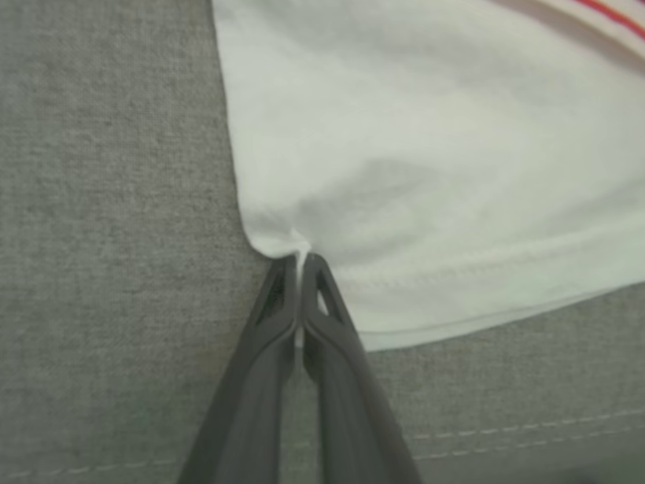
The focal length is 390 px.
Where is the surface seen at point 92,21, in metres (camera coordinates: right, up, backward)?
(-0.053, 0.052, -0.084)

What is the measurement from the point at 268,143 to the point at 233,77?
0.058ft

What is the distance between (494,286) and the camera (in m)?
0.104

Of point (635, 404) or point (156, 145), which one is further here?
point (635, 404)

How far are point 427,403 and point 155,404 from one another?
0.223ft

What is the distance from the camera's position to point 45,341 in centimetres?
7.8

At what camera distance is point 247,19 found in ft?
0.294

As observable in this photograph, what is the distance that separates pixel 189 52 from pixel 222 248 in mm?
47

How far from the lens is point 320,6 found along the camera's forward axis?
0.090 meters

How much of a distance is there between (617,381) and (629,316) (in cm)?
1.9

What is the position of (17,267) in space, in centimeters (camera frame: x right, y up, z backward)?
(-6.6, -0.6, -7.7)

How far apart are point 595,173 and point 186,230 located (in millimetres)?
109

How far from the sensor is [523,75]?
4.21 inches

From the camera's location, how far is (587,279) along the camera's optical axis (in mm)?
107

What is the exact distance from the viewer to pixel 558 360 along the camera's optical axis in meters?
0.107

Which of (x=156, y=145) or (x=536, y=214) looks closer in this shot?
(x=156, y=145)

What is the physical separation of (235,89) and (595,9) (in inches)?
4.02

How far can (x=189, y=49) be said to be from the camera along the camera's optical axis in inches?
3.46

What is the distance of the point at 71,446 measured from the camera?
0.276 feet

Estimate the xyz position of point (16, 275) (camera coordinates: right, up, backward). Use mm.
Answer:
(-66, -7, -77)

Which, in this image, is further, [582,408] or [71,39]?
[582,408]
